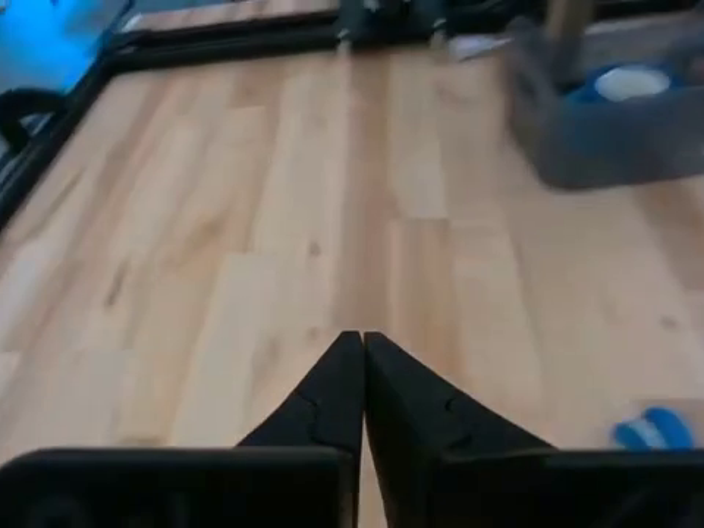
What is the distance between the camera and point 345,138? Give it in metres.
0.454 m

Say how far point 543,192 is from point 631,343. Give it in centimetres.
13.7 cm

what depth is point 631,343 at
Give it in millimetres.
289 mm

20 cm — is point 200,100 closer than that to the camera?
no

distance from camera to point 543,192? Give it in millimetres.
378 mm

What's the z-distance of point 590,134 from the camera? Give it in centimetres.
33.4 cm

